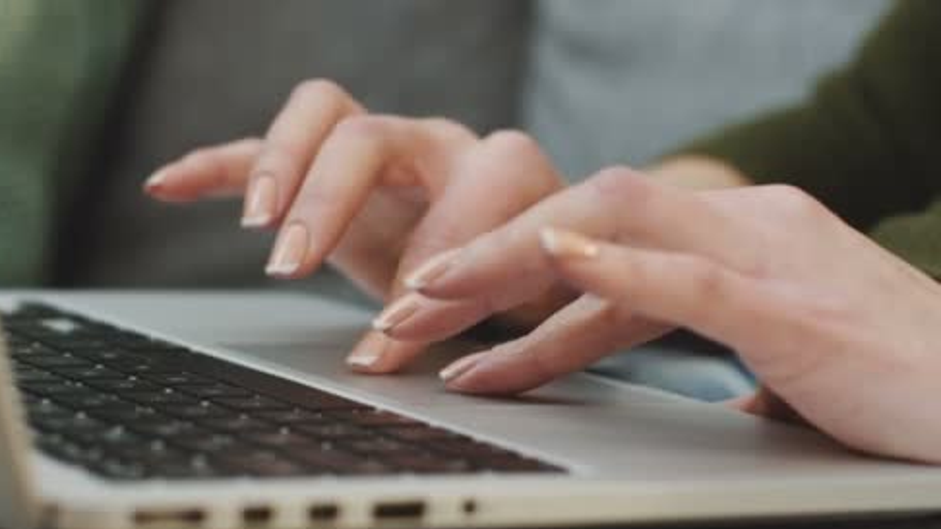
Next, the distance between the laptop side port at column 169, row 516 and the laptop keyboard at column 210, row 413. Reply in plain English. Answer: Straight-line distance, the laptop side port at column 169, row 516 to the laptop keyboard at column 210, row 413: 5 inches.
The laptop keyboard — depth? Answer in a sentence. Answer: The laptop keyboard lies at roughly 25 inches from the camera.
depth of the laptop side port at column 169, row 516
Answer in a sentence. Answer: Along the camera's viewing axis, the laptop side port at column 169, row 516 is 21 inches out.
